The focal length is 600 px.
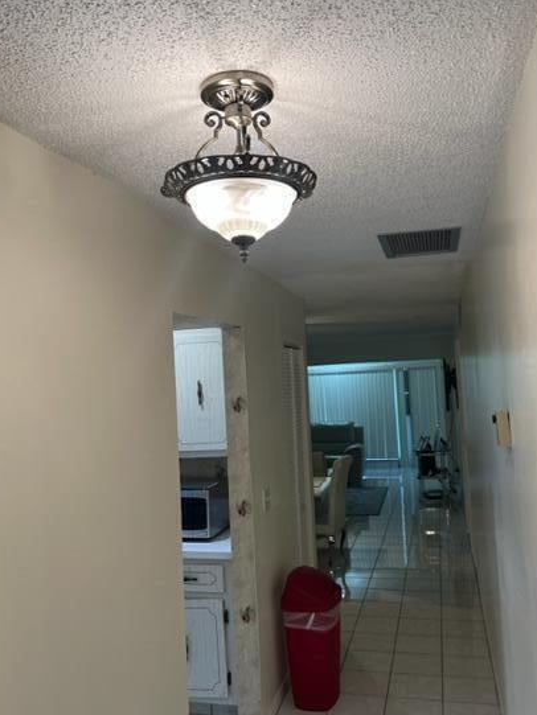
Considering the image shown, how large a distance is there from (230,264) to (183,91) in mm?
1588

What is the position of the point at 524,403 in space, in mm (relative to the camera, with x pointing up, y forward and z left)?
(-119, 1543, -660)

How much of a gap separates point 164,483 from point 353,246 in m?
1.45

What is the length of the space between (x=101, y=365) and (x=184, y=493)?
1690mm

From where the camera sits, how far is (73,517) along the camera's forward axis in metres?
1.59

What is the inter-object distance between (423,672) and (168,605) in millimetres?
2204

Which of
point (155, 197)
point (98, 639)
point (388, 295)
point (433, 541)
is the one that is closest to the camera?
point (98, 639)

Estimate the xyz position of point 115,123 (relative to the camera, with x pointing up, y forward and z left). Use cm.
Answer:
(57, 148, 37)

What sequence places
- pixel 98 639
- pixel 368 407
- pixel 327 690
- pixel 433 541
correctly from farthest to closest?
pixel 368 407, pixel 433 541, pixel 327 690, pixel 98 639

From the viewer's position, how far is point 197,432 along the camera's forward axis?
342cm

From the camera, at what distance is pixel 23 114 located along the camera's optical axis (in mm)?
1394

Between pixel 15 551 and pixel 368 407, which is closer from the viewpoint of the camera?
pixel 15 551

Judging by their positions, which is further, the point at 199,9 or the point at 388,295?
the point at 388,295

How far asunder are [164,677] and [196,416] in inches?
62.5

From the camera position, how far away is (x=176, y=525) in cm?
218

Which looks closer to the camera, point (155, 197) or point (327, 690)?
point (155, 197)

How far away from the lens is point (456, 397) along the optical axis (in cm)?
669

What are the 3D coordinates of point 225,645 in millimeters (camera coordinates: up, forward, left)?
(-1487, 3124, 221)

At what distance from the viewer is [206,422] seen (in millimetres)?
3408

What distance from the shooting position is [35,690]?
141 cm

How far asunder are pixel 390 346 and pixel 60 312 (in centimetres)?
935

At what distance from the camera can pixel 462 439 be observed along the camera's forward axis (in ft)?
19.9

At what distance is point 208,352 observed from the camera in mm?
3393
